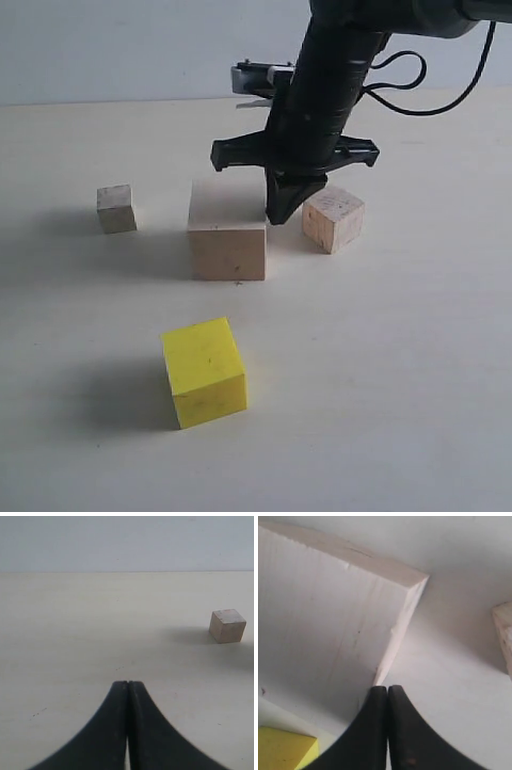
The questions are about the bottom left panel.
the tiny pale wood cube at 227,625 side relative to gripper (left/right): Right.
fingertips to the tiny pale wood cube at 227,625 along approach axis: 28.5 centimeters.
